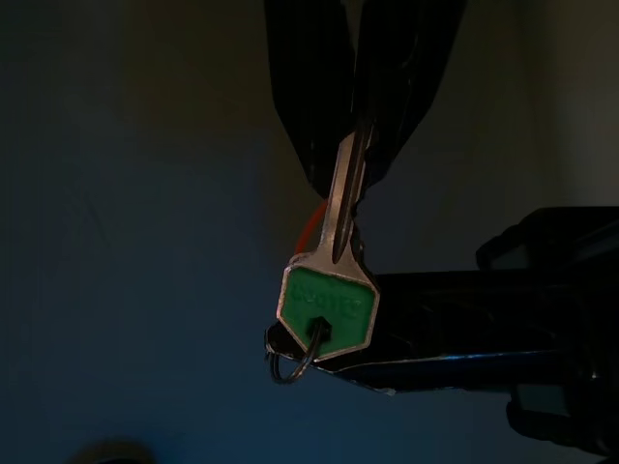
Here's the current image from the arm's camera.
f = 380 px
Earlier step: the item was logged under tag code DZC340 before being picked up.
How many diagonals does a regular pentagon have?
Five

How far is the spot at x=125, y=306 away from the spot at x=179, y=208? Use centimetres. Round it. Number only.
7

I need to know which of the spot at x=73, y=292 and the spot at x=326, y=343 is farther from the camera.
spot at x=73, y=292

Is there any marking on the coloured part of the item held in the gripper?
Yes, there is raised lettering on it.

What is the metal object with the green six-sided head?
A key

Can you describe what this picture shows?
In a dimly lit scene, dark gripper fingers hold a metal key with a green head and a ring through it, above a bluish surface.

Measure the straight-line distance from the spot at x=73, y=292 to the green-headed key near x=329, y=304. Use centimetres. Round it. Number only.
17

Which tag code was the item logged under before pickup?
The item was logged under tag code DZC340.

